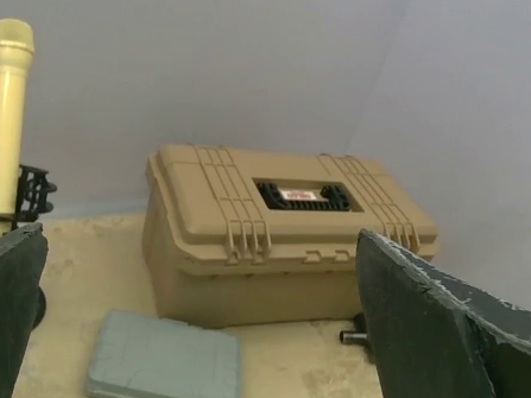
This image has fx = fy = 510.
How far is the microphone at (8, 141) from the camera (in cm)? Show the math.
Actual size ≈ 21.2 cm
Opposite edges: (6, 214), (12, 19)
Size in the image = sqrt((12 - 6)^2 + (214 - 19)^2) = 195 px
Distance from the camera = focal length * actual size / size in the image = 510 * 21.2 / 195 = 55.4 cm
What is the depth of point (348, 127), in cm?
119.3
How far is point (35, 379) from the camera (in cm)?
64.5
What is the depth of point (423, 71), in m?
1.045
